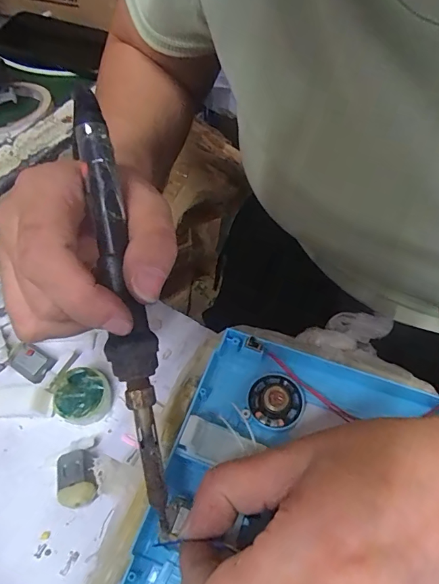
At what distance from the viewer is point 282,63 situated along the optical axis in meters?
0.213

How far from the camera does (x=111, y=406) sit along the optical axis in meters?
0.261

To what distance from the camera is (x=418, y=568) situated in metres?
0.124

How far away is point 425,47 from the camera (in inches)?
6.59

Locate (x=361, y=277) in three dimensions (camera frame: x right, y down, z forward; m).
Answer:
(0.101, -0.011, 0.295)

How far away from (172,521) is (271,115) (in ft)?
0.696

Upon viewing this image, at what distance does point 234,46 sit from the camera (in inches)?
9.51

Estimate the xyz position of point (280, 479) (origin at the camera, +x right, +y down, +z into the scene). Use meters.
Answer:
(0.024, 0.073, 0.159)

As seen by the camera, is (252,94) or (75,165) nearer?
(75,165)

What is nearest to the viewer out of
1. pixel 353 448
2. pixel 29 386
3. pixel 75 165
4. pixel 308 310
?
pixel 353 448

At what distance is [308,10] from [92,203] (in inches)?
5.21

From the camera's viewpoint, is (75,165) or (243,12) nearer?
(75,165)

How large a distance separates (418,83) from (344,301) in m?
0.219

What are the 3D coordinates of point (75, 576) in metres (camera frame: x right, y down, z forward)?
(-0.075, 0.147, 0.213)

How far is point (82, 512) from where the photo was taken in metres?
0.227

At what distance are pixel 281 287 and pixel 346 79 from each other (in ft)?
0.718

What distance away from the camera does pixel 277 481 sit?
15.9 cm

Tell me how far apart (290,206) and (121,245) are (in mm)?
125

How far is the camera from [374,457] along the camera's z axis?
0.479 feet

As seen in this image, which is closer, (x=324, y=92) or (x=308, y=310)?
(x=324, y=92)

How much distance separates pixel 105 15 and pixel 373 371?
0.547 metres

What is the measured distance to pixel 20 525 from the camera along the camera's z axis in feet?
0.740

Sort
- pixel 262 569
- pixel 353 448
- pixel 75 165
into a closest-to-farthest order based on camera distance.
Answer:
1. pixel 262 569
2. pixel 353 448
3. pixel 75 165
